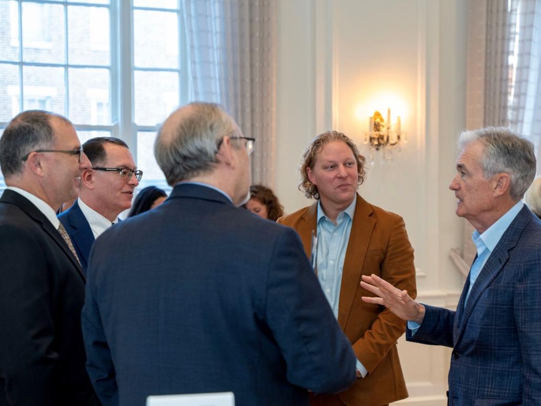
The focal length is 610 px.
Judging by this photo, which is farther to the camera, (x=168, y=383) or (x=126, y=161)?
(x=126, y=161)

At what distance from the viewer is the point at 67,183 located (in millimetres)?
2139

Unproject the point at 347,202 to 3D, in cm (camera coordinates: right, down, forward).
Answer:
(36, 0, 284)

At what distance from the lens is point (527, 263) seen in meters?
1.96

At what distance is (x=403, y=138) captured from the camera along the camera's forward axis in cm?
561

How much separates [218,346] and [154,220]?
0.36 meters

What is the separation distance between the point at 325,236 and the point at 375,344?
1.85ft

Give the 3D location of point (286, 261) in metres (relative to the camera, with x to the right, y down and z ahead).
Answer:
(0.04, 0.14, 1.47)

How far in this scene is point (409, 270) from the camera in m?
2.77

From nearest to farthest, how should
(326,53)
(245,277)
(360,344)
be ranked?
1. (245,277)
2. (360,344)
3. (326,53)

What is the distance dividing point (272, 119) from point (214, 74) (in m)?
0.66

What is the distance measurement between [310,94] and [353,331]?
133 inches

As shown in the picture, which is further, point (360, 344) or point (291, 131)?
point (291, 131)

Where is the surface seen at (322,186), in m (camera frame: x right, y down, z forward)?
(0.24, -0.08, 2.87)

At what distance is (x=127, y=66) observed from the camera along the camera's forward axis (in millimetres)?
5625

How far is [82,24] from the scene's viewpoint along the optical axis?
5.58 metres

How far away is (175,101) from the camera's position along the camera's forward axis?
5777mm

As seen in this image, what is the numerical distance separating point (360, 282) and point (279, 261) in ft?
3.97

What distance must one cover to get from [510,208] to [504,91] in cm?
405

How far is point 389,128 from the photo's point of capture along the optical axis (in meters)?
5.55

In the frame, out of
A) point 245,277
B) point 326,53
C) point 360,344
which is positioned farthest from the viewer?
point 326,53

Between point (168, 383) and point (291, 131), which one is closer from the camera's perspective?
point (168, 383)

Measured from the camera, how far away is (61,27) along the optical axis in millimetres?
5520
